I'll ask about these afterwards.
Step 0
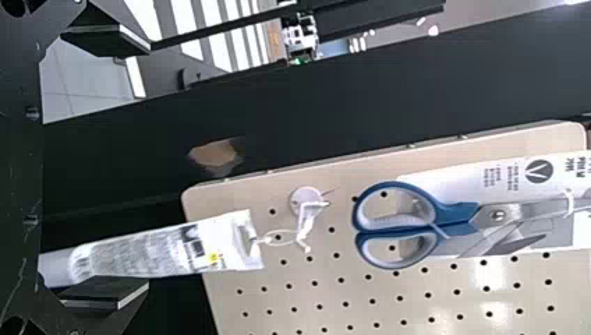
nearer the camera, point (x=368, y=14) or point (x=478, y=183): point (x=478, y=183)
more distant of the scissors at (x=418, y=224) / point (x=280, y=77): point (x=280, y=77)
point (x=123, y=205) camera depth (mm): 346
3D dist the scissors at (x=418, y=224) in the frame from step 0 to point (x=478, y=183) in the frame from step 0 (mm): 51
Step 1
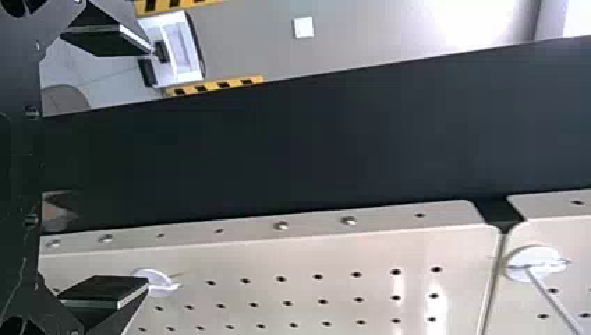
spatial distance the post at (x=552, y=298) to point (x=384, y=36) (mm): 1428
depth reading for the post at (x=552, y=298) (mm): 186
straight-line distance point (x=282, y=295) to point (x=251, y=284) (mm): 27
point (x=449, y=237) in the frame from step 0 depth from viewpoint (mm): 221
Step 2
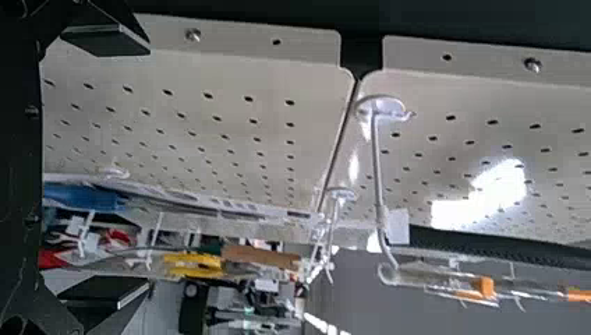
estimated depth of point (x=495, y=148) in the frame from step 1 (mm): 203
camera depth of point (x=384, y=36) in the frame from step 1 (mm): 1410
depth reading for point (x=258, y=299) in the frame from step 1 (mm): 250
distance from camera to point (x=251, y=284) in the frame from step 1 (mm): 242
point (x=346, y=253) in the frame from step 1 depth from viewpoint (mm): 218
